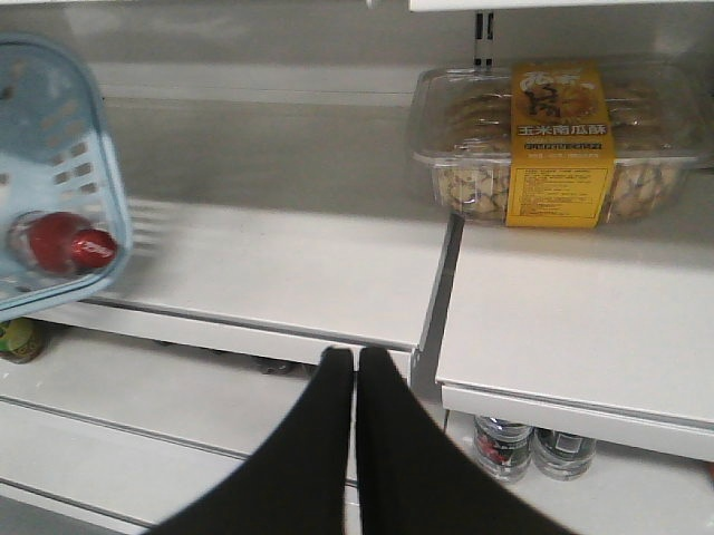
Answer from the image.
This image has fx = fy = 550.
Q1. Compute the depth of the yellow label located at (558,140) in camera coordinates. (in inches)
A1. 16.8 inches.

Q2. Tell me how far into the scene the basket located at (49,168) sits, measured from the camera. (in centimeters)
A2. 49.0 centimeters.

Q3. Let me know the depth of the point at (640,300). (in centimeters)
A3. 42.4 centimeters.

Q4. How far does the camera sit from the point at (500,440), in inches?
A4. 22.4 inches.

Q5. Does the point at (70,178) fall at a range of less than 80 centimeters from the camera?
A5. Yes.

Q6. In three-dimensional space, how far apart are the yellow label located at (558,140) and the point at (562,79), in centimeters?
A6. 9.4 centimeters.

